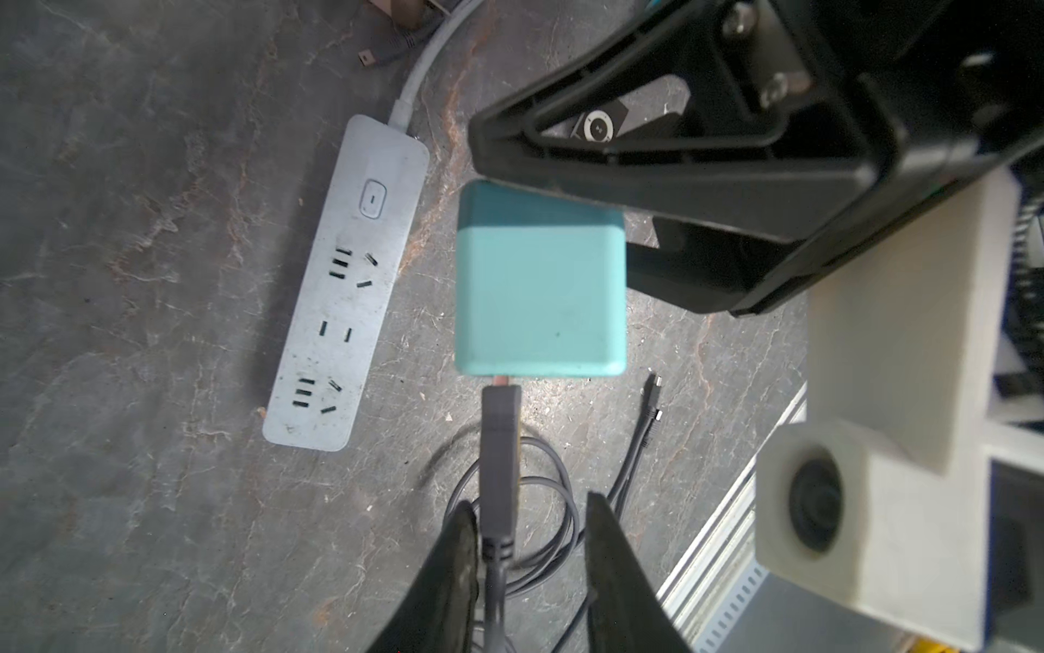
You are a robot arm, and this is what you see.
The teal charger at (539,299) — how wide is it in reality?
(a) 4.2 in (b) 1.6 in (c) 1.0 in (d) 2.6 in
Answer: b
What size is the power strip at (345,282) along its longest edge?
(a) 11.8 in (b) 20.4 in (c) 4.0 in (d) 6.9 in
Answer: d
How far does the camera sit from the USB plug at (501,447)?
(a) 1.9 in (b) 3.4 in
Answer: b
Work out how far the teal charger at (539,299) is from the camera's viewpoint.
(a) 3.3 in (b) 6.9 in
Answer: a
